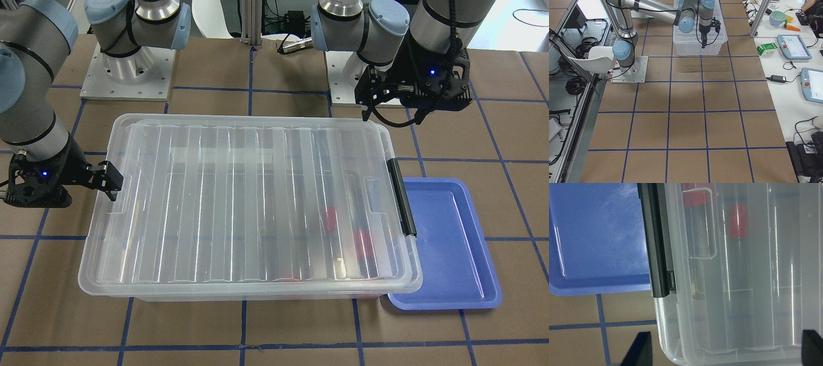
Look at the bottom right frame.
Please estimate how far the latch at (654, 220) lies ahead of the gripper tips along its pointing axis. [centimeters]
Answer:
13.4
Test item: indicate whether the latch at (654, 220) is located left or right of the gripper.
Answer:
left
